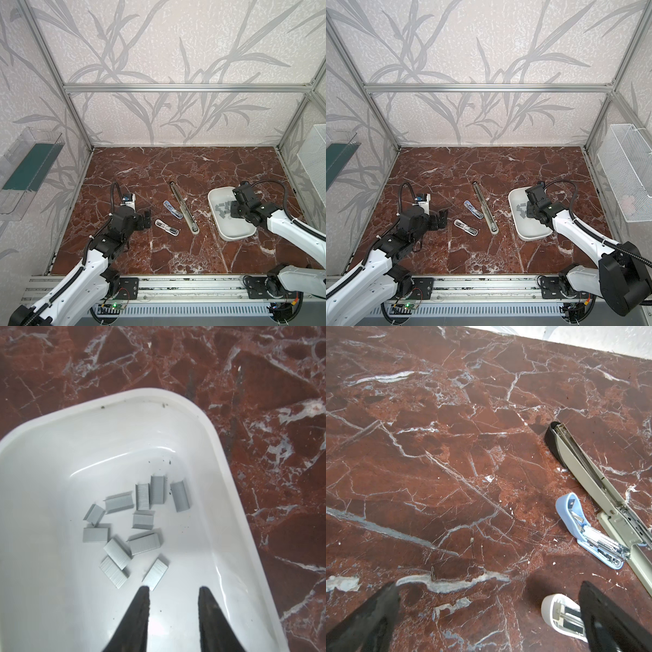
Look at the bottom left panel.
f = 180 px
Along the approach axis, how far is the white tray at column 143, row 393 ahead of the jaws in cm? Approximately 8.0 cm
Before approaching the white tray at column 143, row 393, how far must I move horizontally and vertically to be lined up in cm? Left: 1.8 cm, up: 8.6 cm
